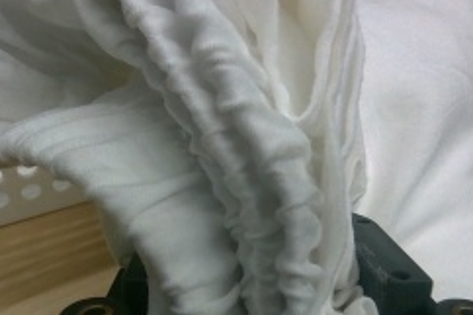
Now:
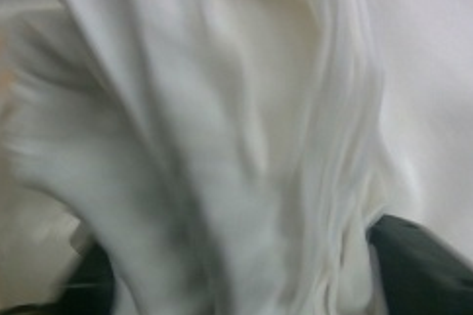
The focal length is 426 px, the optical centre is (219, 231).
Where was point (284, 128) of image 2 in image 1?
out of view
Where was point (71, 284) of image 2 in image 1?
on the gripper
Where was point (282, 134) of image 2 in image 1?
out of view
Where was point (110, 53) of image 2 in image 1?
out of view
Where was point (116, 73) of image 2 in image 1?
out of view
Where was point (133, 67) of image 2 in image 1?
out of view
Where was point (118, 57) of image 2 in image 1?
out of view
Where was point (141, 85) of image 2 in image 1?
out of view
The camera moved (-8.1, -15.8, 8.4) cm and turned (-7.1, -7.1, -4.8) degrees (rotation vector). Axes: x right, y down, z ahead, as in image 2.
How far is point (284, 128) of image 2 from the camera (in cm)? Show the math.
Match in image 1: out of view, so can't triangulate
Depth ≈ 9.9 cm
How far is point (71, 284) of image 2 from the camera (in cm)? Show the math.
Match in image 1: it moves with the camera, so can't triangulate
Depth ≈ 7.9 cm
